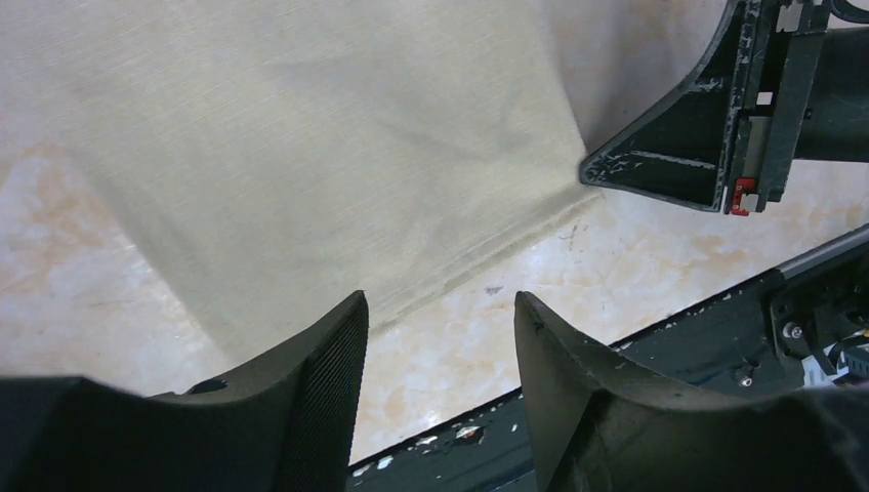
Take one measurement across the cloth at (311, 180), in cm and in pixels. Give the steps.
Actual size ≈ 27.5 cm
Opposite edges: (90, 180), (576, 180)
Size in pixels = 576 - 90 = 486 px
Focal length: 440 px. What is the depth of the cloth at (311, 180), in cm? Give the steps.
Distance = focal length · actual size / size in pixels = 440 · 27.5 / 486 = 24.9 cm
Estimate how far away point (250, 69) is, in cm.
23.0
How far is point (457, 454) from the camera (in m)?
0.315
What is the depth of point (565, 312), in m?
0.310
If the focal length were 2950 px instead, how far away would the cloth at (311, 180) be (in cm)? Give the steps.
Distance = focal length · actual size / size in pixels = 2950 · 27.5 / 486 = 166.9 cm
